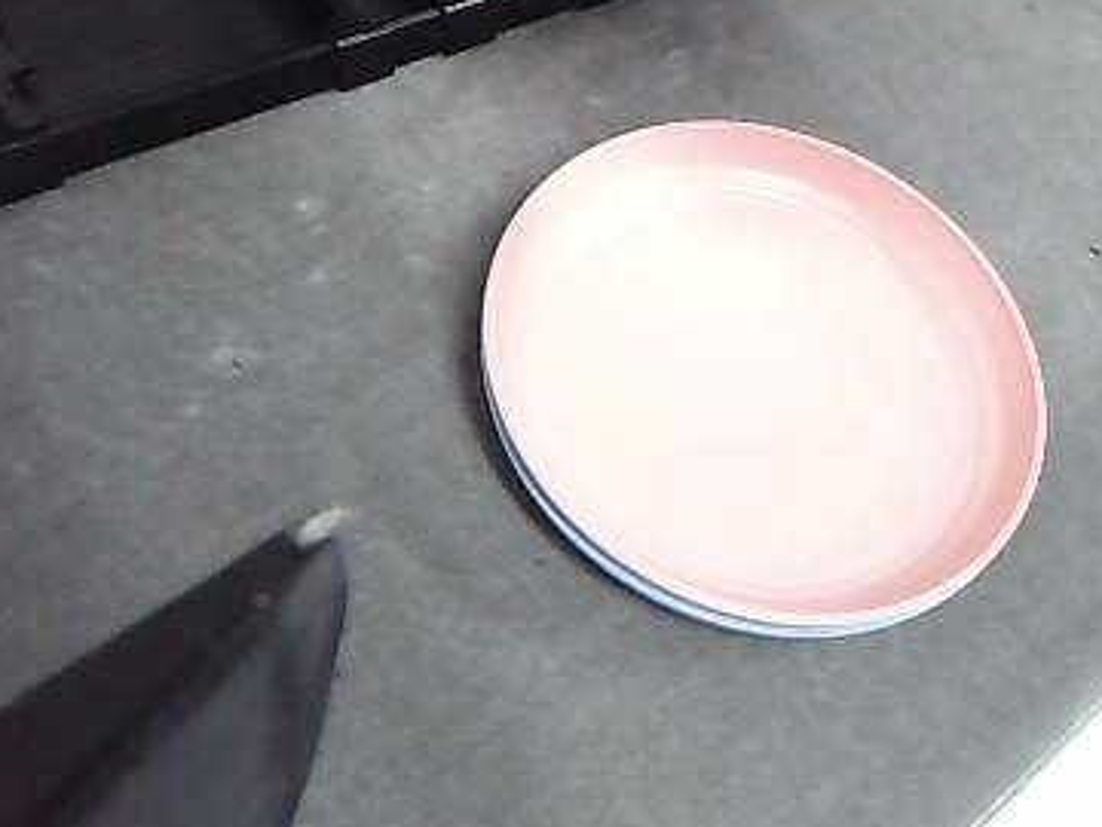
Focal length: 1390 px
(1) check: width of the pink plate < 40 centimeters?
A) No
B) Yes
Solution: B
(2) Where along the depth axis is the pink plate, counting from the camera?
A) 7.8 centimeters
B) 27.1 centimeters
C) 14.6 centimeters
D) 50.6 centimeters
Solution: D
